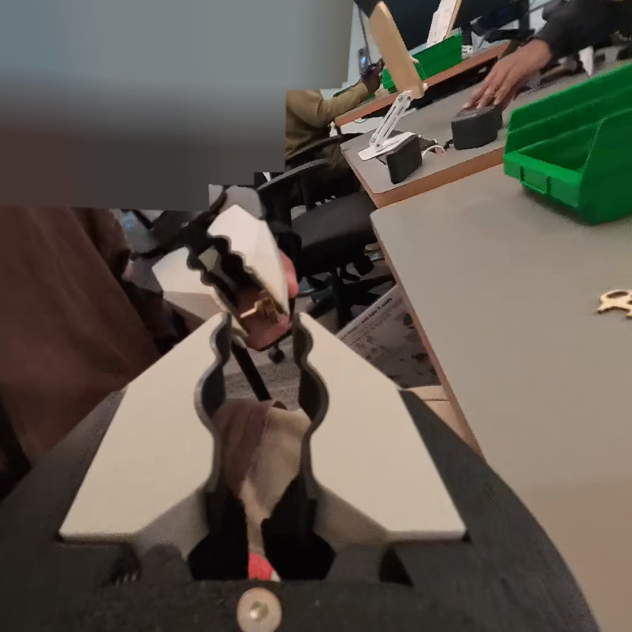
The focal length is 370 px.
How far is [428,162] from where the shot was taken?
0.887m

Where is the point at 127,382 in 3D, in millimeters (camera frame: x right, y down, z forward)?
(-141, 50, 257)

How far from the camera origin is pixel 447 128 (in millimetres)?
1179

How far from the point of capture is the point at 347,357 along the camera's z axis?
0.356 feet

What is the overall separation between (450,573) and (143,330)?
295 mm

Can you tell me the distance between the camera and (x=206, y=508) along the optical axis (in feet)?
0.213

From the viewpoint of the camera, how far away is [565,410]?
252mm

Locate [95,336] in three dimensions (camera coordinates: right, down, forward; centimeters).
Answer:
(-14.8, 1.4, 23.2)

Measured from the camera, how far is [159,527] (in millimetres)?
58

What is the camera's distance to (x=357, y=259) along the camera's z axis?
4.845ft

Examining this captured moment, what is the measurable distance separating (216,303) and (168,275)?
0.056 m

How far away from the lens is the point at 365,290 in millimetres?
1580

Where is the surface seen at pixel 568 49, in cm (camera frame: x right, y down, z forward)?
(46.7, -49.9, 84.8)

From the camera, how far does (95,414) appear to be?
79 mm
